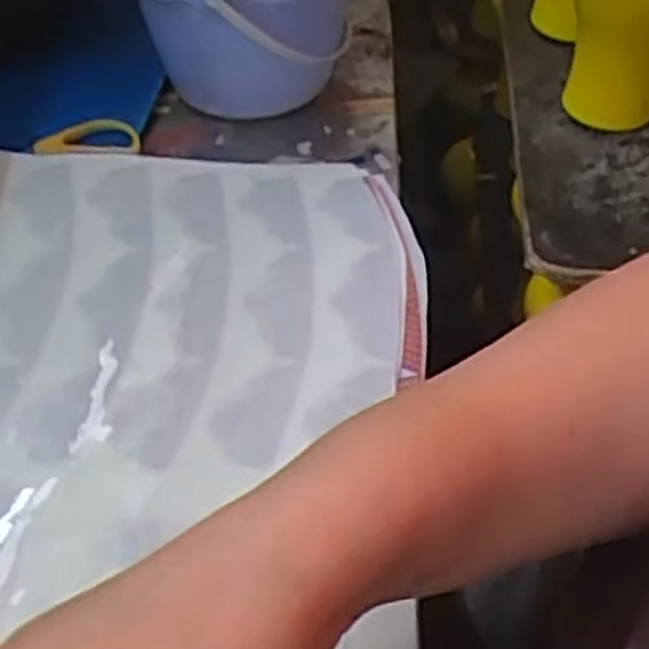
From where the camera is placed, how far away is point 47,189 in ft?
1.81

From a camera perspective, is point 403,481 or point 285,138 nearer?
point 403,481

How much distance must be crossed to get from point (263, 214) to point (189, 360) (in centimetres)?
11.2

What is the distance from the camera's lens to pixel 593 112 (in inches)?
29.00

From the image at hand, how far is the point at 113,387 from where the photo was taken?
450mm

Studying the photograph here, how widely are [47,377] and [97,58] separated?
0.32m

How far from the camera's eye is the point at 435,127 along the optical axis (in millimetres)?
1194

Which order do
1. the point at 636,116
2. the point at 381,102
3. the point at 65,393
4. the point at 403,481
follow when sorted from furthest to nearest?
the point at 636,116 → the point at 381,102 → the point at 65,393 → the point at 403,481

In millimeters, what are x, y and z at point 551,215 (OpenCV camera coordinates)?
(156, -75, 665)

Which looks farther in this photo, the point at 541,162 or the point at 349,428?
the point at 541,162

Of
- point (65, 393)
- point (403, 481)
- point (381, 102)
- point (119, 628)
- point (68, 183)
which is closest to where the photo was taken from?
point (119, 628)

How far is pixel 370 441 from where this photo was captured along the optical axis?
0.896 feet

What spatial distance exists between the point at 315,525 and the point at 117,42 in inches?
20.69

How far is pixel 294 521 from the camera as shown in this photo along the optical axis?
9.85 inches

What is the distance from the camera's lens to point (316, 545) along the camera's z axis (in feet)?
0.80

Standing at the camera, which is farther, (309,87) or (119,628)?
(309,87)

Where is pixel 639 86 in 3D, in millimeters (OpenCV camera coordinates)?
(228, -172, 694)

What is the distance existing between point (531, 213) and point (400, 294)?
0.684ft

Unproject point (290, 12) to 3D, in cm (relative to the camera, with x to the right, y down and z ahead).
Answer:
(-1.9, -17.5, 54.2)

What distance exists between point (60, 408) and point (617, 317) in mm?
250

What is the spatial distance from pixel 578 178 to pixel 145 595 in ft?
1.74

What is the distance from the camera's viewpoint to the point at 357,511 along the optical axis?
9.98 inches

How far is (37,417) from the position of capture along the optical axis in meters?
0.44
